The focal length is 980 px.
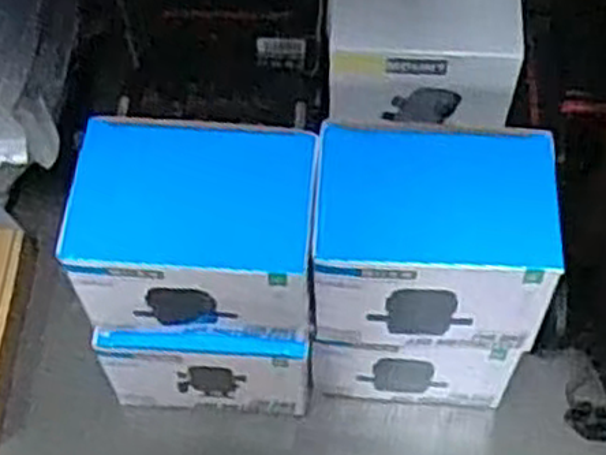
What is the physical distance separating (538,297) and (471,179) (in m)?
0.065

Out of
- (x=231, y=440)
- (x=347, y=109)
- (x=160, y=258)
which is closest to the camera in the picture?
(x=160, y=258)

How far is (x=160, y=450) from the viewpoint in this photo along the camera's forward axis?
623mm

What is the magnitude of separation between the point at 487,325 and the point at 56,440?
11.07 inches

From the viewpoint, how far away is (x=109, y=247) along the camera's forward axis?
460 mm

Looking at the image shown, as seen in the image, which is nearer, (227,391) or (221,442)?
(227,391)

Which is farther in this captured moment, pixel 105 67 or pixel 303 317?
pixel 105 67

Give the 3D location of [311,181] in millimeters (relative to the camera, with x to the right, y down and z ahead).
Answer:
(4, -22, 475)

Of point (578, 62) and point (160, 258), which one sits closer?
point (160, 258)

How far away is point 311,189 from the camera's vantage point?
474mm

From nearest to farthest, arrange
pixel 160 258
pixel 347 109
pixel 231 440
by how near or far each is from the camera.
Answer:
pixel 160 258 → pixel 347 109 → pixel 231 440

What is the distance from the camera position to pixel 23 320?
61.8cm

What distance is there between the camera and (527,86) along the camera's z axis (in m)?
0.624

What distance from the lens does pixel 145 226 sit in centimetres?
46.5

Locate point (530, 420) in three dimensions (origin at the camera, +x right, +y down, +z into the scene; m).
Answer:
(0.140, 0.118, 0.603)

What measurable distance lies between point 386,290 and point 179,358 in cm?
13.1

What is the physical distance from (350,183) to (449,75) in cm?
11.0

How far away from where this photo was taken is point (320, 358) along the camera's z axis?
57.7 cm

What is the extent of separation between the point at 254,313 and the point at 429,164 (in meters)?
0.116

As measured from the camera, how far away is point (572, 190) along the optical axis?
2.070ft

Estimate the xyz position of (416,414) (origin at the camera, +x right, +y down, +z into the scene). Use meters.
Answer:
(0.070, 0.114, 0.600)

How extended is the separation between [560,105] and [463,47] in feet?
0.366

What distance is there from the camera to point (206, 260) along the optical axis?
462 mm
